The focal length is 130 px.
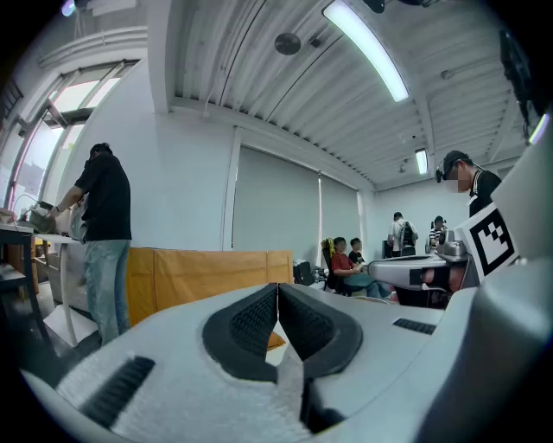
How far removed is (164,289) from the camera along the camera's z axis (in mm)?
930

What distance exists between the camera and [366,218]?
10.236 ft

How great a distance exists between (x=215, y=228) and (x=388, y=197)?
4.557 m

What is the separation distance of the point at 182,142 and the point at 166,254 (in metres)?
1.286

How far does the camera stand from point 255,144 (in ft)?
6.070

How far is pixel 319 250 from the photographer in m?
2.352

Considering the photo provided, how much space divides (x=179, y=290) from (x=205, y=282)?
274 mm

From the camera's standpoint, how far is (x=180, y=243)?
1149mm

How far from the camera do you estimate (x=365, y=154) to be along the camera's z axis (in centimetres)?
227.2

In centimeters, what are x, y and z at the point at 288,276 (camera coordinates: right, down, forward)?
(14.9, 76.9, 166.1)

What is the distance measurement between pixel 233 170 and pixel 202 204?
22.54 inches

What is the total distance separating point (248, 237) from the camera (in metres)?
1.672

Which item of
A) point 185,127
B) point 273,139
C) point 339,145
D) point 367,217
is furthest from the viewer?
point 367,217

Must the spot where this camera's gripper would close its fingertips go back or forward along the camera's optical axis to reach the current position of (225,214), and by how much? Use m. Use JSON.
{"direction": "forward", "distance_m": 1.309}

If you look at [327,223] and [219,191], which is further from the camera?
[327,223]

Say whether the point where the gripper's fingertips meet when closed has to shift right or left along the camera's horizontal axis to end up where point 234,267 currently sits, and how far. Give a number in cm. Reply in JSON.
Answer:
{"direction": "left", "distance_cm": 47.0}

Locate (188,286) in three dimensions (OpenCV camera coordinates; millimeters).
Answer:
(-873, 670, 1061)

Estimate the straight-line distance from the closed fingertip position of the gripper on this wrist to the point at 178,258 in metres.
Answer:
1.393

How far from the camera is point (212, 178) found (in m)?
1.403

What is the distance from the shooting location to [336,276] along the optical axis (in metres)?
1.796

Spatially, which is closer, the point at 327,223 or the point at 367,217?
the point at 327,223

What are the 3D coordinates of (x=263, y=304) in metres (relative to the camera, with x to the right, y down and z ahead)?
(-0.009, 0.060, 0.081)

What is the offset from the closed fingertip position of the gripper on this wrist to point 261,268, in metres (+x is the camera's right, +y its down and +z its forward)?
(-0.195, 0.537, 1.381)

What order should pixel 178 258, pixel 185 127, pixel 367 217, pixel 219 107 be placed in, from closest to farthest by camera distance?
pixel 178 258, pixel 185 127, pixel 219 107, pixel 367 217

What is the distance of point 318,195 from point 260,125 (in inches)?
64.43

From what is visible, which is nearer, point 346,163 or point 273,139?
point 273,139

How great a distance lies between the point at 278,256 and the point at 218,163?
1397 mm
